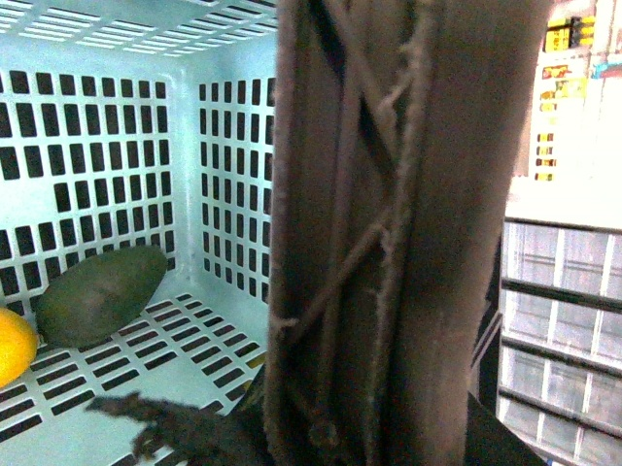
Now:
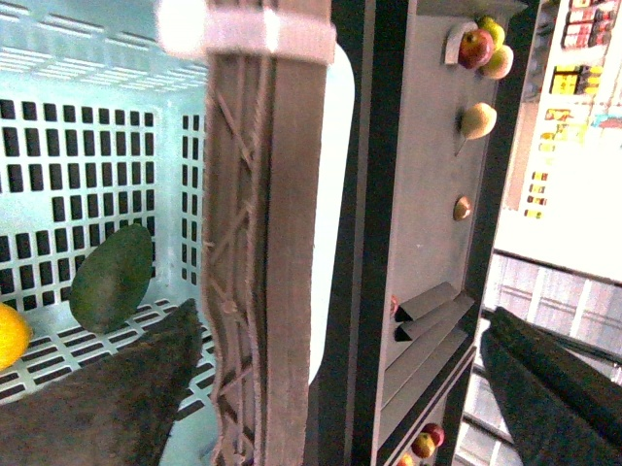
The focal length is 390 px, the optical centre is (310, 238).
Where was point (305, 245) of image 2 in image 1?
moved
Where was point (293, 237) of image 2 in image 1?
moved
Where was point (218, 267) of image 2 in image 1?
moved
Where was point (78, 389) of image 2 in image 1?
on the gripper
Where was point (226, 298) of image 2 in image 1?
moved
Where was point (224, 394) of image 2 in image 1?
moved
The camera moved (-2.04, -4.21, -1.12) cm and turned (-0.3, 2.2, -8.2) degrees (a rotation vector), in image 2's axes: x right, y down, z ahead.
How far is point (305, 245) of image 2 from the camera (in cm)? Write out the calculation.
In image 1: it moved, so can't triangulate
Depth: about 10.4 cm
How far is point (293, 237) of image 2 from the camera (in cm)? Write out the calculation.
In image 1: it moved, so can't triangulate
Depth: about 10.1 cm
